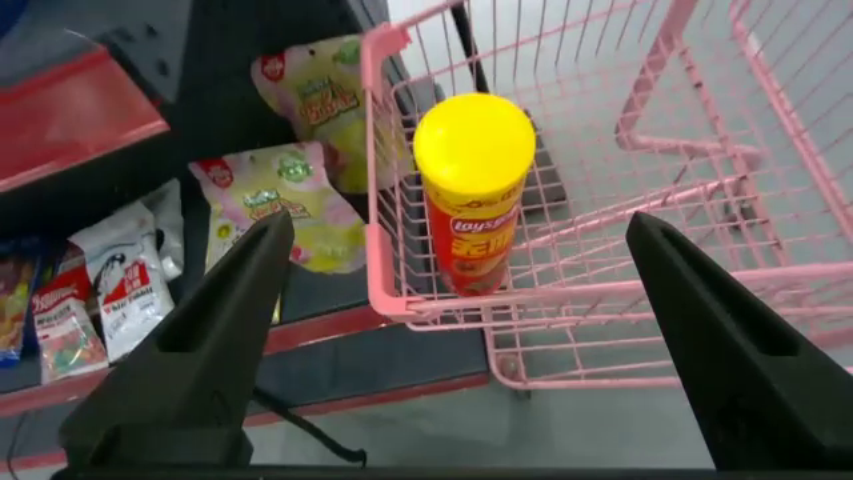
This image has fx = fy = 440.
depth to the yellow lid: 24.7 cm
the yellow lid aperture needed: 6.7 cm
